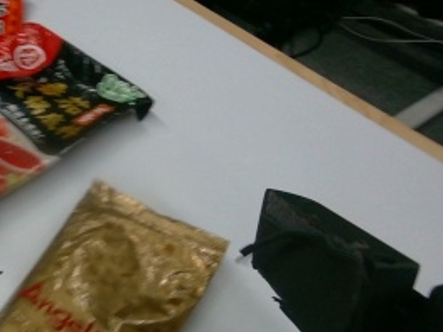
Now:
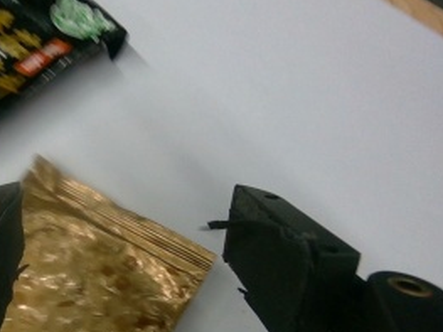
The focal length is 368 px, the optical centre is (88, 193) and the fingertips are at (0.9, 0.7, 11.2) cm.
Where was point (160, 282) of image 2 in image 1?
[190, 261]
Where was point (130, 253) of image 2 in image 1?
[168, 243]
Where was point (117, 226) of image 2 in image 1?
[157, 225]
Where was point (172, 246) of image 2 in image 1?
[197, 238]
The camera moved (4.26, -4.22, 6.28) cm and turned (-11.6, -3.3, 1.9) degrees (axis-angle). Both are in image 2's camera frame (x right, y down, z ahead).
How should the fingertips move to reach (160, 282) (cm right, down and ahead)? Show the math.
In image 1: (190, 261)
Lens distortion: small
Corrected for the turn = (190, 261) rotated by (11.6, 3.3, -1.9) degrees = (212, 182)
Parallax in y = 182 - 282 = -100 px
Pixels from centre = 182 - 193 = -11 px
Depth = (focal length · move down - pixels from centre · move ahead) / parallax = (368 · (-4.22) - (-11) · 6.28) / (-100) = (-1552.96 - (-69.08)) / (-100) = -1483.88 / (-100) = 14.8 cm
Right of the camera = (x - centre x) · depth / focal length = (160 - 88) · 14.8 / 368 = 2.9 cm
Down from the camera = (y - centre y) · depth / focal length = (282 - 193) · 14.8 / 368 = 3.6 cm
Offset = (right, down, depth) - fingertips = (2.9, 3.6, 14.8) - (0.9, 0.7, 11.2) = (2.0, 2.9, 3.6) cm
Is that point where the fingertips would close? no
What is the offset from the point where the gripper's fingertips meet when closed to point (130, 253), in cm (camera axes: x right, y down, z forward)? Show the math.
In image 1: (168, 243)
Lens distortion: small
Corrected for the turn = (168, 243) rotated by (11.6, 3.3, -1.9) degrees = (190, 165)
Parallax in y = 165 - 253 = -88 px
Pixels from centre = 165 - 193 = -28 px
Depth = (focal length · move down - pixels from centre · move ahead) / parallax = (368 · (-4.22) - (-28) · 6.28) / (-88) = (-1552.96 - (-175.84)) / (-88) = -1377.12 / (-88) = 15.6 cm
Right of the camera = (x - centre x) · depth / focal length = (130 - 88) · 15.6 / 368 = 1.8 cm
Down from the camera = (y - centre y) · depth / focal length = (253 - 193) · 15.6 / 368 = 2.5 cm
Offset = (right, down, depth) - fingertips = (1.8, 2.5, 15.6) - (0.9, 0.7, 11.2) = (0.9, 1.8, 4.4) cm
Is that point where the fingertips would close? no
